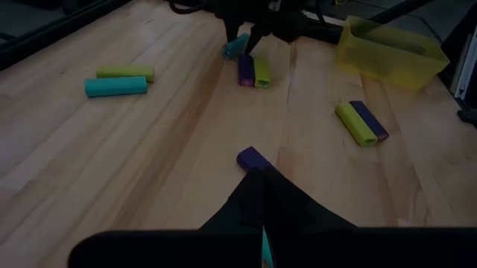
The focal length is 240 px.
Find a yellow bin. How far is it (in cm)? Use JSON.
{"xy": [391, 51], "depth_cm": 43.1}
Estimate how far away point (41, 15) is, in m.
2.054
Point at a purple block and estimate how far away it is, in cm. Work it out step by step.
Location: (256, 158)
Endpoints: (245, 171), (261, 154)
Apparent span = √((261 − 245)² + (171 − 154)²) = 23 px
Real span ≈ 2.6 cm
Depth = focal length × real span ÷ apparent span = 240 × 2.6 ÷ 23 = 27.1 cm
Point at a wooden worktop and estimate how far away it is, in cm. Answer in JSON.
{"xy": [149, 149], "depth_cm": 27.0}
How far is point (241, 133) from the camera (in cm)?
31.1
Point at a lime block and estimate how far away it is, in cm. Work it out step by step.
Location: (124, 72)
Endpoints: (96, 71), (153, 74)
Apparent span = √((153 − 96)² + (74 − 71)²) = 57 px
Real span ≈ 7.6 cm
Depth = focal length × real span ÷ apparent span = 240 × 7.6 ÷ 57 = 32.0 cm
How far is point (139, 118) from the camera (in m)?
0.300
